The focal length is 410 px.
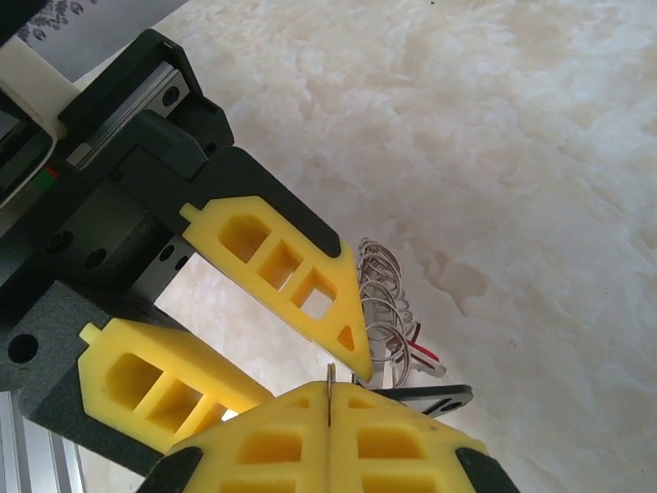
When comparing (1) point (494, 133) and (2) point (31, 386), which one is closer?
(2) point (31, 386)

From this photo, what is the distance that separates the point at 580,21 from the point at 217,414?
0.382m

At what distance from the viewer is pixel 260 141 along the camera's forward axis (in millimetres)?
364

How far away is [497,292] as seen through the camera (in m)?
0.243

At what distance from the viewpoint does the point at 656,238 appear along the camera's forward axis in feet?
0.750

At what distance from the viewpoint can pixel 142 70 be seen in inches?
4.24

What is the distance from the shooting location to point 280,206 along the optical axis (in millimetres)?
105

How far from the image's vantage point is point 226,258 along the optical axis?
99 mm

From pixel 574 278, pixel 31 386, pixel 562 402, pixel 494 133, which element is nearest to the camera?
pixel 31 386

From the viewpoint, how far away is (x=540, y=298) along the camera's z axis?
234 millimetres

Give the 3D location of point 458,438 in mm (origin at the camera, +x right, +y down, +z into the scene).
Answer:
(22, 31, 67)

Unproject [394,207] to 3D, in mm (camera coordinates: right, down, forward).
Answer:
(47, -31, 291)

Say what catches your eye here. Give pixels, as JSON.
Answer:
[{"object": "keyring", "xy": [385, 298]}, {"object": "red tag", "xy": [426, 356]}]

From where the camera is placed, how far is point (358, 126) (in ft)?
1.101

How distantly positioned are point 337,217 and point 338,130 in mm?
85

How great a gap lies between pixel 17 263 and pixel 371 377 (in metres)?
0.089

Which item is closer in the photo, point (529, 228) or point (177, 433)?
point (177, 433)

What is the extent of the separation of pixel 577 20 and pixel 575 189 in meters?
0.160
